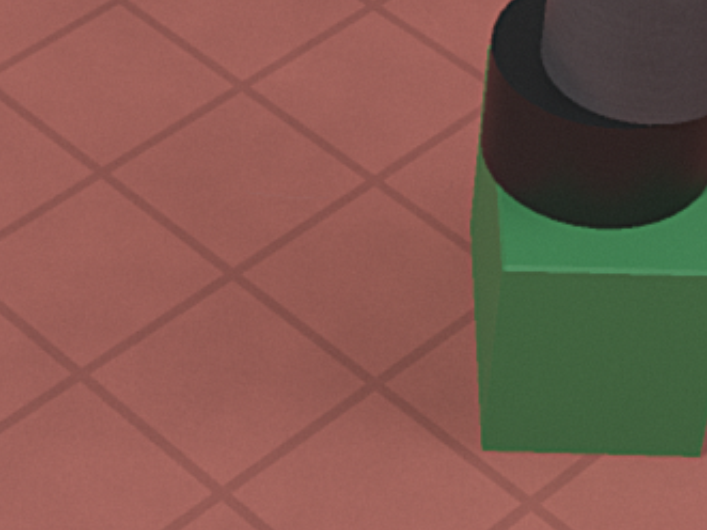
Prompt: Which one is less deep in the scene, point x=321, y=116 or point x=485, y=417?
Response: Point x=485, y=417

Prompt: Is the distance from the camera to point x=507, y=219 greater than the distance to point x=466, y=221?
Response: No

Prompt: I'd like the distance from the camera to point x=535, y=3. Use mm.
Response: 487 mm

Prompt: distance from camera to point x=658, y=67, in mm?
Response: 453 mm

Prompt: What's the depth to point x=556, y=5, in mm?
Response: 460 mm

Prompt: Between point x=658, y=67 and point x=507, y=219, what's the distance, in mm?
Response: 46 mm

